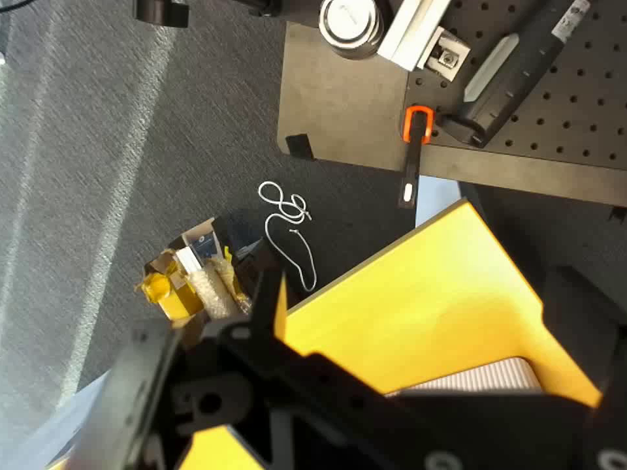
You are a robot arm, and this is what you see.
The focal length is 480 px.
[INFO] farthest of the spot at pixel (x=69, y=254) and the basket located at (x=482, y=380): The spot at pixel (x=69, y=254)
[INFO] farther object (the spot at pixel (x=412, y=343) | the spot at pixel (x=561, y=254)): The spot at pixel (x=561, y=254)
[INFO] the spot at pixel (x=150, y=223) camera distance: 1558 mm
